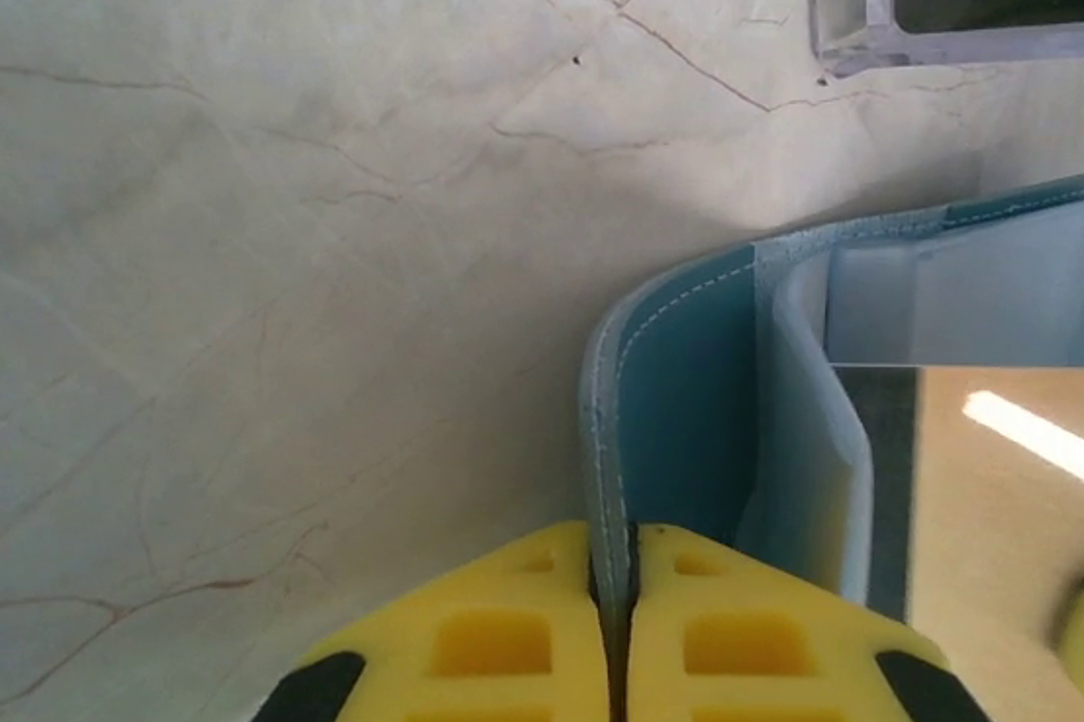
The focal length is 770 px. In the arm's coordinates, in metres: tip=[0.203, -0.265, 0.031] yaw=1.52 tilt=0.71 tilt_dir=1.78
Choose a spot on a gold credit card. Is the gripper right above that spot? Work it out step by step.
Gold credit card: at (1016, 493)
Spot straight below the gripper: (545, 515)
Error right in the image: about 0.053 m
Error up in the image: about 0.001 m
Image right, in the arm's axes = (cos(yaw), sin(yaw)) = (cos(1.52), sin(1.52)) = (0.051, 0.999)
Image up, in the arm's axes = (-sin(yaw), cos(yaw)) = (-0.999, 0.051)
Move = error right * image right + error up * image up = 0.053 * (0.051, 0.999) + 0.001 * (-0.999, 0.051) = (0.002, 0.053) m
Goal = tip + move = (0.203, -0.265) + (0.002, 0.053) = (0.205, -0.212) m
Length of the move = sqrt(0.002^2 + 0.053^2) = 0.053 m
Lined up (within 0.02 m)? 0.053 >= 0.02, so no
